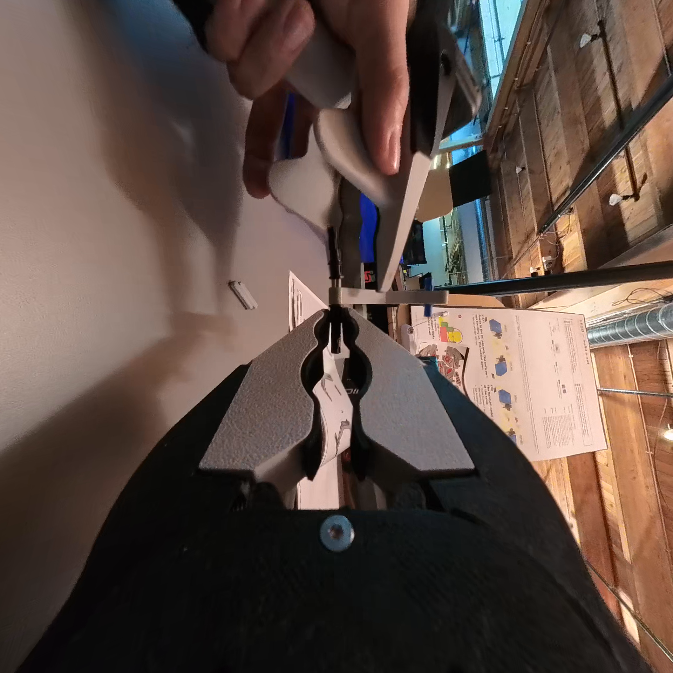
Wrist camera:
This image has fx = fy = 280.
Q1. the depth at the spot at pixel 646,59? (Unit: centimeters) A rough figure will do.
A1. 282 cm.

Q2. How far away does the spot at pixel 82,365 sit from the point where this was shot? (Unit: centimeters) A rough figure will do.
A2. 9 cm.

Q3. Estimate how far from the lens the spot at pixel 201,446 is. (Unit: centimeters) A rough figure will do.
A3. 7 cm.

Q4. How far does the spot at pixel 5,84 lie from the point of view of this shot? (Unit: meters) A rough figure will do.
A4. 0.08 m.

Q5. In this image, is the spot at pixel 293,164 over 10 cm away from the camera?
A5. Yep.

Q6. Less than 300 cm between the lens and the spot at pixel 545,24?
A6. Nope.

